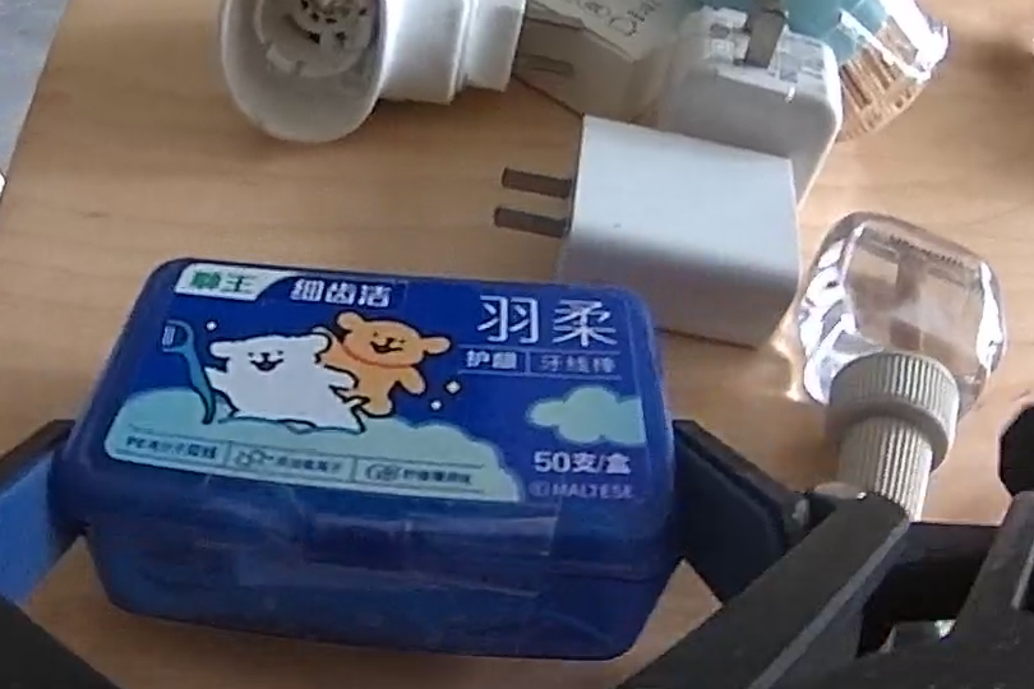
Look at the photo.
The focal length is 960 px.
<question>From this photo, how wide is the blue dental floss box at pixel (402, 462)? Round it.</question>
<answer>Just about 0.05 metres.</answer>
